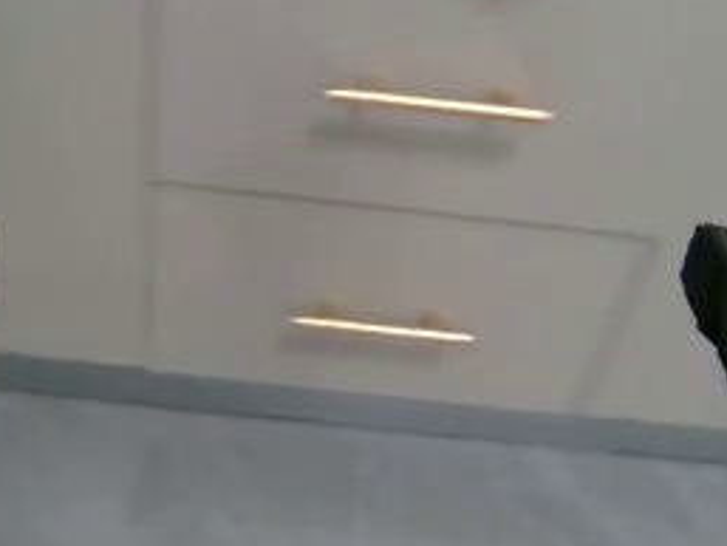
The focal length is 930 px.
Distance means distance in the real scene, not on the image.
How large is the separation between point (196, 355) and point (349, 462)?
195mm

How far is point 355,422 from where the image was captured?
3.002 ft

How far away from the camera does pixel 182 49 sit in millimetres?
611

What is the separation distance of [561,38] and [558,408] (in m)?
0.352

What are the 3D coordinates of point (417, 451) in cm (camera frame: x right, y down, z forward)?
(5.0, 17.2, 90.7)

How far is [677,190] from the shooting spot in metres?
0.694

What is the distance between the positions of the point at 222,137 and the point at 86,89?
0.327 feet

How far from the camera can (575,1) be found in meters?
0.599

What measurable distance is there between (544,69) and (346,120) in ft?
0.446

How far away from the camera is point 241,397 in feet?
2.936

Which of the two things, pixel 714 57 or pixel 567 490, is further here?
pixel 567 490

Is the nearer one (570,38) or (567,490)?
(570,38)

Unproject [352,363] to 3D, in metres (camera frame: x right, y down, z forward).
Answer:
(-0.011, 0.078, 0.799)

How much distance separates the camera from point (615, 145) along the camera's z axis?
66.7 centimetres

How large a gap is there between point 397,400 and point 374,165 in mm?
296

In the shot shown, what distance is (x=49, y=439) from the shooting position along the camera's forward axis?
0.862m

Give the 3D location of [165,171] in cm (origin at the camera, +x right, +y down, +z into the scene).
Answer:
(-14.6, -7.5, 67.2)

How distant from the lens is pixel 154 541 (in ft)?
2.612

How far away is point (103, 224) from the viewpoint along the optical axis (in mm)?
705

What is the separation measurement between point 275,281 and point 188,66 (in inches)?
7.68
